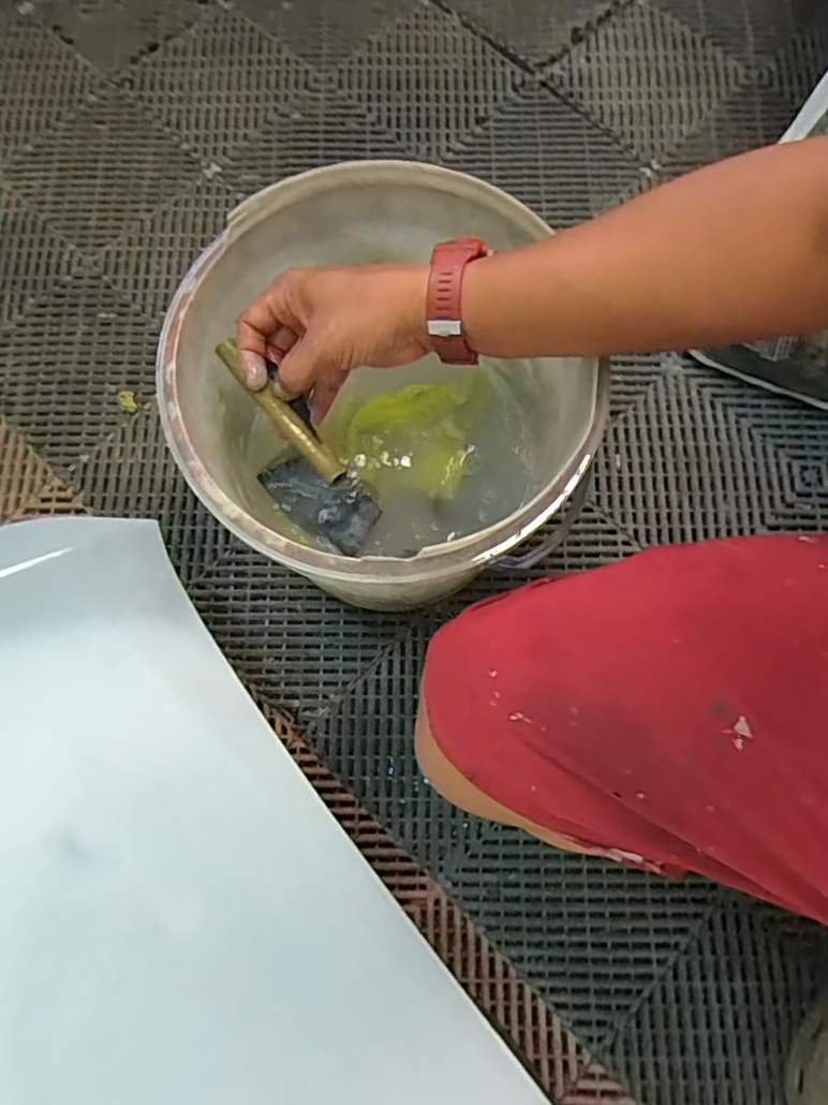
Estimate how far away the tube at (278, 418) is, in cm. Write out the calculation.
Edge pixels: (217, 345), (341, 479)
Actual size ≈ 13.0 cm
Size in the image = √((341 − 217)² + (479 − 345)²) = 183 px
Focal length ≈ 640 px
Depth = focal length × actual size ÷ size in the image = 640 × 13.0 ÷ 183 = 45.5 cm
